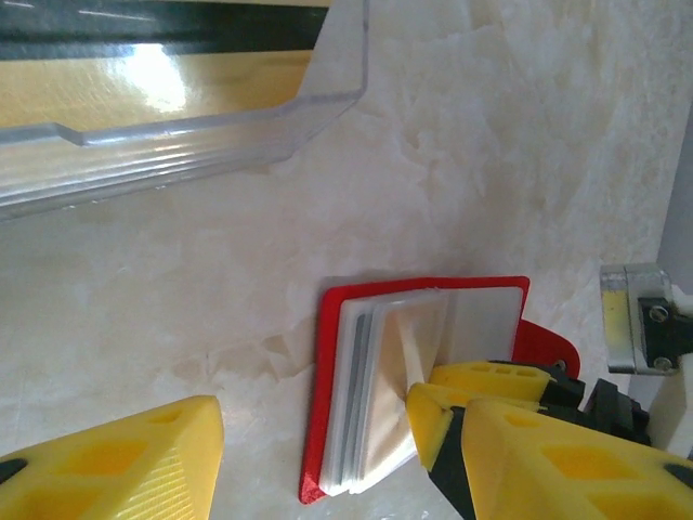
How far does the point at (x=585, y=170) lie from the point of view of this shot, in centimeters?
35
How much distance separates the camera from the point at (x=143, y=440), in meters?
0.07
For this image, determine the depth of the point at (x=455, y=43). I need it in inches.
8
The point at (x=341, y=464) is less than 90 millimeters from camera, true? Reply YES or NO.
NO
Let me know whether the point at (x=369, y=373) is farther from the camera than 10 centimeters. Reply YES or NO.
YES
